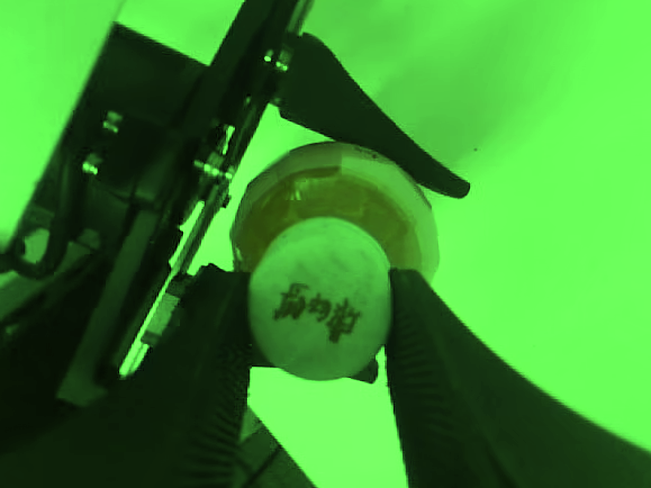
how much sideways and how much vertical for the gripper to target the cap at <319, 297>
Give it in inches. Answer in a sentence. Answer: You'd go 0.0 inches left and 0.4 inches up.
